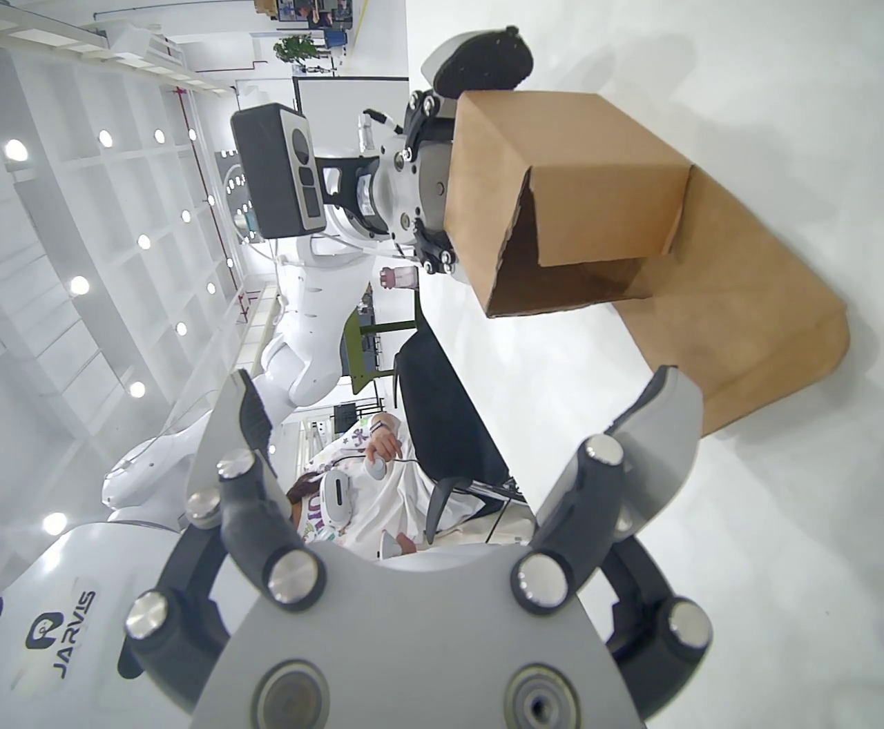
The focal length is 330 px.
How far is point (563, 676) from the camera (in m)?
0.04
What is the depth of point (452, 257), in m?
0.22
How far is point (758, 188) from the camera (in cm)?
10.9
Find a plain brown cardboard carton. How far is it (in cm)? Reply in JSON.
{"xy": [550, 178], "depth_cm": 11.6}
